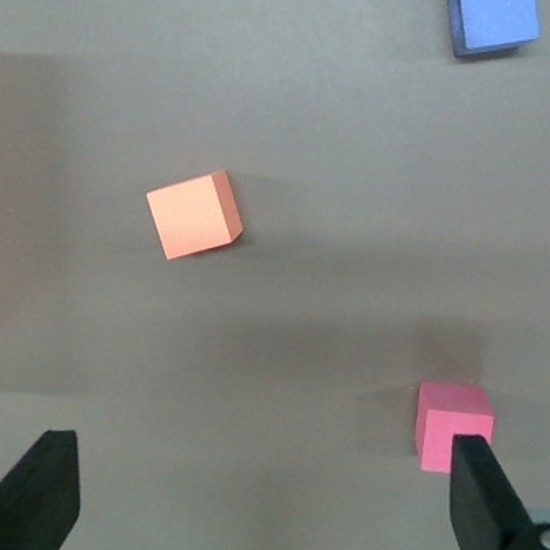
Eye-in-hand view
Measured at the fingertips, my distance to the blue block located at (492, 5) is 0.429 metres.
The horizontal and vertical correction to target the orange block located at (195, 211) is 0.085 metres left and 0.028 metres up.
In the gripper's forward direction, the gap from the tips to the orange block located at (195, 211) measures 0.376 metres.
